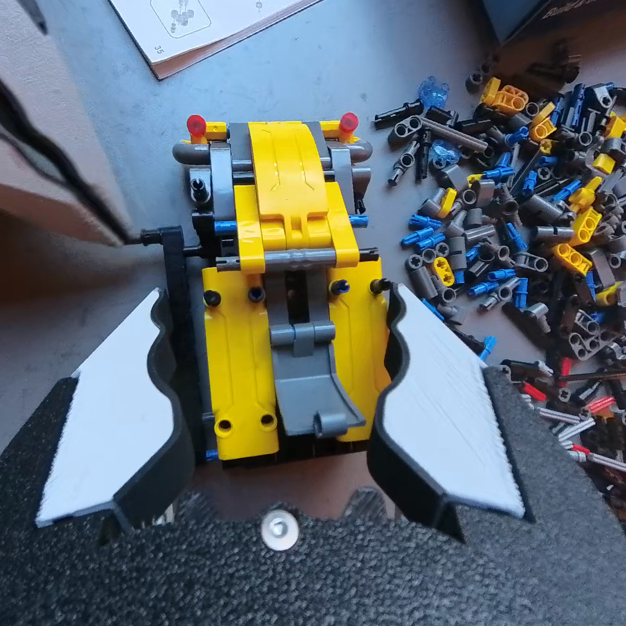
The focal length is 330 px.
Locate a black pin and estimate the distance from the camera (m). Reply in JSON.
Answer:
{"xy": [149, 236], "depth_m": 0.135}

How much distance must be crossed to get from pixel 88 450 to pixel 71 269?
110 millimetres

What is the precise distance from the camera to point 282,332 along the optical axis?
0.119 metres

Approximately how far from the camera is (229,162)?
0.126 metres

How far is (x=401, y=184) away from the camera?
17.6 centimetres

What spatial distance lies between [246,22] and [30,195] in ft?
0.440

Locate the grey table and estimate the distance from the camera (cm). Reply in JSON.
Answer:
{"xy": [293, 79], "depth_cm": 16.6}

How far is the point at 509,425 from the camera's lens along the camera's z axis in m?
0.078

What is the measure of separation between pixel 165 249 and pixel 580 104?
0.230 m

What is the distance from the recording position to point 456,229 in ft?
0.564

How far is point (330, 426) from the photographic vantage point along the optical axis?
92 mm

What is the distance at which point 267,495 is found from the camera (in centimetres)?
15.3

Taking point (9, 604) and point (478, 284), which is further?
point (478, 284)

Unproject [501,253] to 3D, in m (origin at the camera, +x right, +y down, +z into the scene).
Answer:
(0.095, -0.030, 0.179)

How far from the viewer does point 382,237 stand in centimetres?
17.3

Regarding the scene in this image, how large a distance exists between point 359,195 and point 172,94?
10.2 centimetres

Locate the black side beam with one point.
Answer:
(175, 288)

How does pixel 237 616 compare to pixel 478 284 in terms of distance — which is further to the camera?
pixel 478 284

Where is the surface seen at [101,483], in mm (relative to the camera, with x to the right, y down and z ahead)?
(-40, 32, 58)
